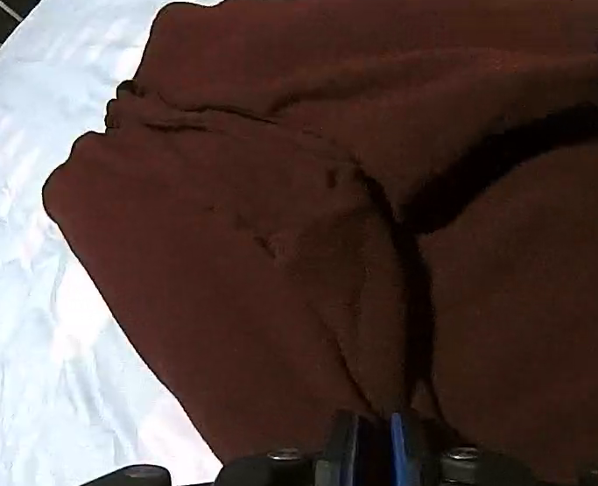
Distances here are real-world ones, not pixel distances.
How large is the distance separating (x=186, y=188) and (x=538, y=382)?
17.7 centimetres

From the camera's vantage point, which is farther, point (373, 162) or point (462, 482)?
point (373, 162)

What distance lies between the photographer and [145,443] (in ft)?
0.818

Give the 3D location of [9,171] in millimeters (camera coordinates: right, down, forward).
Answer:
(-316, -79, 659)

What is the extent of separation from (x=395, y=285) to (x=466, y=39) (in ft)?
0.338

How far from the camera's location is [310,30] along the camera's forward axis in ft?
0.955

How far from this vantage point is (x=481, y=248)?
18.4 centimetres

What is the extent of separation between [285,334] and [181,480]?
7.4cm

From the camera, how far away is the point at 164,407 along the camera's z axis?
25.3 cm

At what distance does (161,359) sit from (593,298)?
15.0cm

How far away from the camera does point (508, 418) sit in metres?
0.157

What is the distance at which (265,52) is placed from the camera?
0.308 meters

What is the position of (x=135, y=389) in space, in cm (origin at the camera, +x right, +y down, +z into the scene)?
(-7.2, 6.2, 27.3)

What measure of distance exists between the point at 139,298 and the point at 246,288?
60 millimetres

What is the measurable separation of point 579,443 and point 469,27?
0.519ft

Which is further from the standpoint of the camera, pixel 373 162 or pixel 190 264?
pixel 190 264

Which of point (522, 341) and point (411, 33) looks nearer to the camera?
point (522, 341)

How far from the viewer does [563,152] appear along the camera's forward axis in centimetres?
17.8

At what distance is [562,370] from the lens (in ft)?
0.503

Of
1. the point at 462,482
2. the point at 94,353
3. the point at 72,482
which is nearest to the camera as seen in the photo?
the point at 462,482

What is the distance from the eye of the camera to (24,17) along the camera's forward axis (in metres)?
2.292

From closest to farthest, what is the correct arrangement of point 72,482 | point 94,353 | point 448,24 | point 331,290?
point 331,290 < point 448,24 < point 72,482 < point 94,353

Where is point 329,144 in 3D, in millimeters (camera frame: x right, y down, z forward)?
(11, -35, 230)
